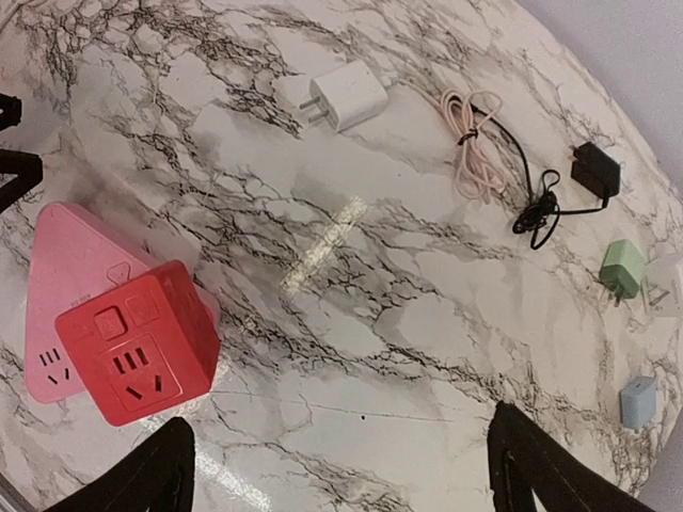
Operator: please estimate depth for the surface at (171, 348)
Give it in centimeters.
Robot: 14.3cm
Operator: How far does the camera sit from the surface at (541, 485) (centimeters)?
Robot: 6.2cm
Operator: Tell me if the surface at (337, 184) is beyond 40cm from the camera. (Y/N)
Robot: N
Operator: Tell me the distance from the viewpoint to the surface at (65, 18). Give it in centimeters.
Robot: 24.1cm
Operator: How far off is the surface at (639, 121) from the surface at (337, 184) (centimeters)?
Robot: 40.6cm
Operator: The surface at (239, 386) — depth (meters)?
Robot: 0.231m
